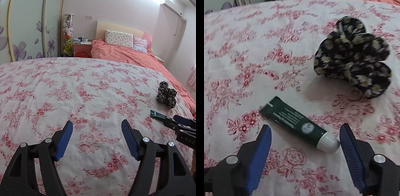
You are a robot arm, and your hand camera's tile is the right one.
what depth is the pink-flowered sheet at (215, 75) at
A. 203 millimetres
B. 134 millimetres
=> A. 203 millimetres
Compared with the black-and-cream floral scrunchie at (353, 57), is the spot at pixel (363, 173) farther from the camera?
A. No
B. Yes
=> A. No
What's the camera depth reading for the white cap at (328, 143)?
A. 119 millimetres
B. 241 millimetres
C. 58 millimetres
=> A. 119 millimetres
